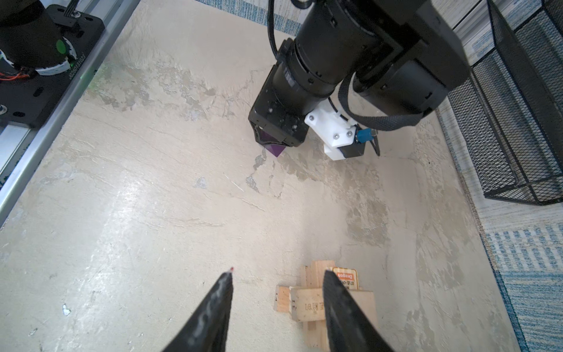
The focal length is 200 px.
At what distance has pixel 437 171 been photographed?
1.404ft

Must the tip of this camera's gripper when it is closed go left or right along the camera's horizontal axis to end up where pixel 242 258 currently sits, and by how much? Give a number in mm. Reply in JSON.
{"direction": "left", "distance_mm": 44}

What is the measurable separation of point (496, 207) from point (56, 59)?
770mm

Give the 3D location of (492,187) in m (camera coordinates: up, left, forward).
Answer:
(-0.021, -0.333, 0.308)

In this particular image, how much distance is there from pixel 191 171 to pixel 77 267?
0.145 m

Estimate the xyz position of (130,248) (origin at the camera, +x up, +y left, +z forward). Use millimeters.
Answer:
(-79, 166, 222)

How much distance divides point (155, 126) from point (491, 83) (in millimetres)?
675

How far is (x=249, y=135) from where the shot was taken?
324 millimetres

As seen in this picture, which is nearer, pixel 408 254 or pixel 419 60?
pixel 419 60

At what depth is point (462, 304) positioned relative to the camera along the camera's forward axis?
0.317 meters

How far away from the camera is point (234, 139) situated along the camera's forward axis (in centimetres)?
31.4

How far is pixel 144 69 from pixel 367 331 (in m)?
0.403

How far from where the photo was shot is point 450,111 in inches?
19.59

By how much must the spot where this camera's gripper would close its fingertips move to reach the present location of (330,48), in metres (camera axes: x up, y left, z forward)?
(0.138, -0.040, 0.054)

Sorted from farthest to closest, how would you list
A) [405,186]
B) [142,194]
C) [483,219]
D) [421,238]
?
[483,219] > [405,186] > [421,238] > [142,194]

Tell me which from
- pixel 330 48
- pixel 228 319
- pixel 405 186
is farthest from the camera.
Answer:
pixel 405 186

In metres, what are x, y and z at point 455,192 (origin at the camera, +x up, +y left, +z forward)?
(-0.038, -0.374, 0.418)

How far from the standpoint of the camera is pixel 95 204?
229 millimetres

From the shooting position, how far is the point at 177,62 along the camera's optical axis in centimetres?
33.9

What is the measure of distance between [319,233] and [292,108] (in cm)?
17.5

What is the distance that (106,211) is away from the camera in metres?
0.229

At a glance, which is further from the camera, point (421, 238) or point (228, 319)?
point (421, 238)

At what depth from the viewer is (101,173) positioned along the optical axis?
0.242 m

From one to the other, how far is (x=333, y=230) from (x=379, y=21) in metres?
0.245

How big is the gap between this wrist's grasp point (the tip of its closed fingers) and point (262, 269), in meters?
0.172

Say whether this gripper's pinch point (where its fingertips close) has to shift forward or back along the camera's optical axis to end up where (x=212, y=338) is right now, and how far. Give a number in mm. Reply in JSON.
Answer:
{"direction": "back", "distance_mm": 26}

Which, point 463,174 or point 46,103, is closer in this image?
point 46,103
